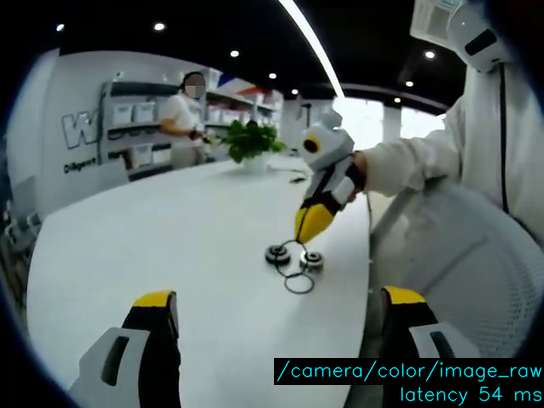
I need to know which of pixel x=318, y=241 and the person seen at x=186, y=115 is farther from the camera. the person seen at x=186, y=115
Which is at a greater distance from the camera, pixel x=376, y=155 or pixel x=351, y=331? pixel x=376, y=155
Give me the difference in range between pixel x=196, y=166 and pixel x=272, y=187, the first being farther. 0.50 metres
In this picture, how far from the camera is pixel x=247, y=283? 0.25 metres
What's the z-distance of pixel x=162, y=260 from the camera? 0.27 metres
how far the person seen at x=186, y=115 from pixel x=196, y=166 0.51 metres
